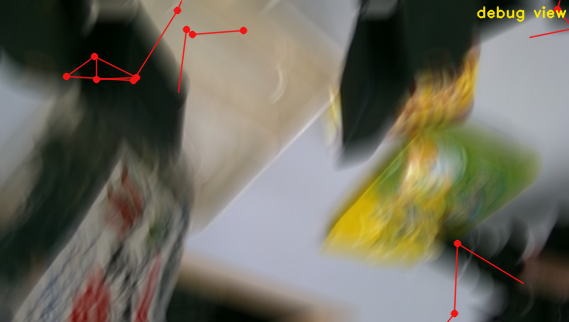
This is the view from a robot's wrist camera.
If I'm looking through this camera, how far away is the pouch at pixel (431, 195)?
~34.2 cm
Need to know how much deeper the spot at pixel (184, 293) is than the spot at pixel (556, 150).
~147.3 cm
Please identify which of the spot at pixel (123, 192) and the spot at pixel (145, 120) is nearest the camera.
the spot at pixel (145, 120)
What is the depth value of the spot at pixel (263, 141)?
~24.2 cm
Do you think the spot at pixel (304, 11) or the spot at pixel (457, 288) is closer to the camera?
the spot at pixel (304, 11)
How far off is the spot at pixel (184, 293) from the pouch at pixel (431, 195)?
~177.2 cm
